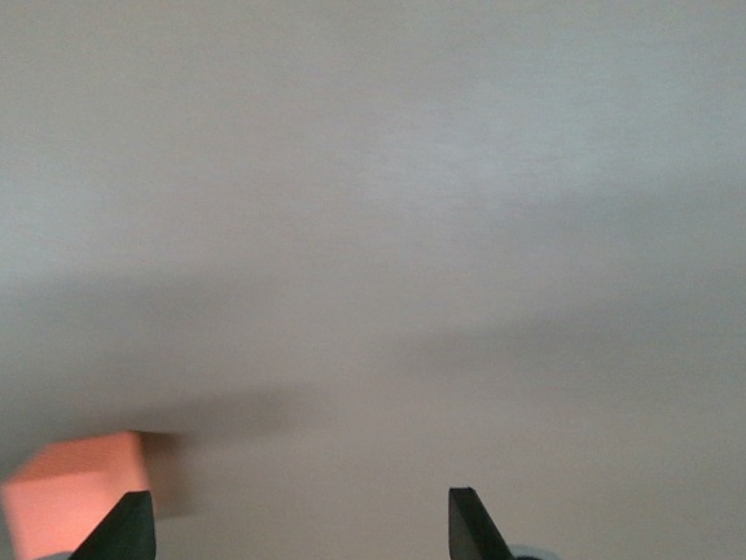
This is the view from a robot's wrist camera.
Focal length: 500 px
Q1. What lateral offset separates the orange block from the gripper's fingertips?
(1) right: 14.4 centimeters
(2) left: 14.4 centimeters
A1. 2

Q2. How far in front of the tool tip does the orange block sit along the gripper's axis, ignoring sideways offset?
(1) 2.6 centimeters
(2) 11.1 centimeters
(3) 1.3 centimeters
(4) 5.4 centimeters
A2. 2

